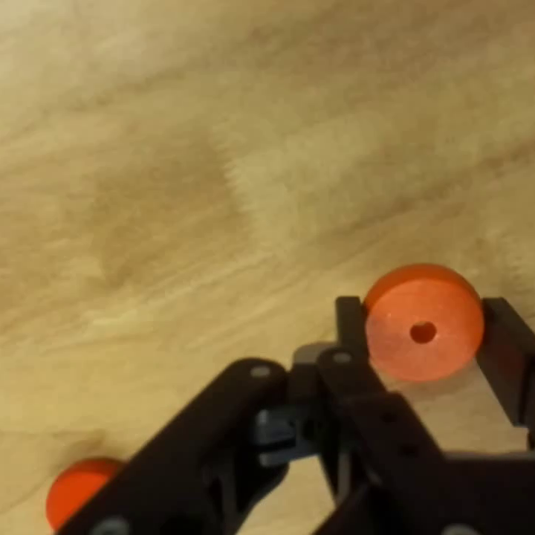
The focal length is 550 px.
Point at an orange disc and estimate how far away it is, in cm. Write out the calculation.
Position in the image: (423, 302)
Edge pixels: (418, 265), (431, 380)
Apparent size = √((431 - 418)² + (380 - 265)²) = 116 px
Physical size ≈ 3.5 cm
Distance from the camera = focal length × physical size / apparent size = 550 × 3.5 / 116 = 16.6 cm
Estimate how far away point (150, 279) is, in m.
0.196
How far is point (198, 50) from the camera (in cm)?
17.8
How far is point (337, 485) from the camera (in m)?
0.111
